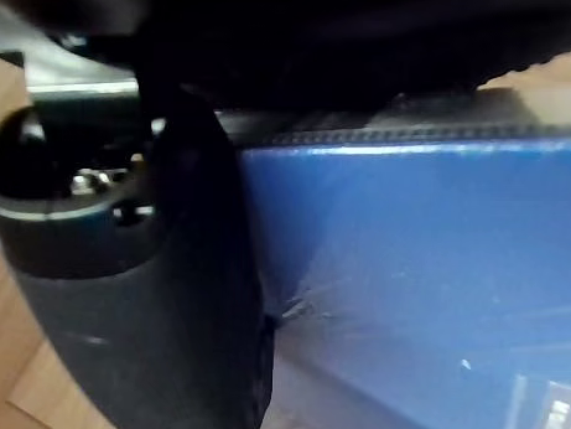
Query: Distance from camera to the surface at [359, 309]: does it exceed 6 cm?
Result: Yep.
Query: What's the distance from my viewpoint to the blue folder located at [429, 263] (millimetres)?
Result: ~61 mm.
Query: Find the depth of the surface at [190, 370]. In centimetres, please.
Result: ~6.6 cm.
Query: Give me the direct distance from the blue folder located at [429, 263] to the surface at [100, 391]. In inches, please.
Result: ~2.5 in.
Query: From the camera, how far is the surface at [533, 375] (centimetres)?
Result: ~6.6 cm.
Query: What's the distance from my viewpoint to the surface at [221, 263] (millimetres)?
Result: ~63 mm.
